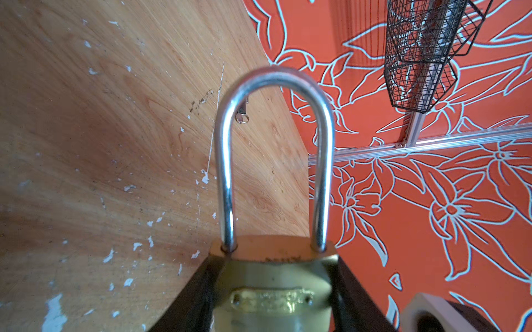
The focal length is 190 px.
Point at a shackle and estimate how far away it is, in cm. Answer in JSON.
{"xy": [274, 75], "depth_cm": 6.3}
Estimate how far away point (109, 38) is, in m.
0.144
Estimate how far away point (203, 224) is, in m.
0.209
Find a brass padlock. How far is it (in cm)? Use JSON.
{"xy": [272, 291], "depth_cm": 7.1}
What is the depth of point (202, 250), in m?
0.202
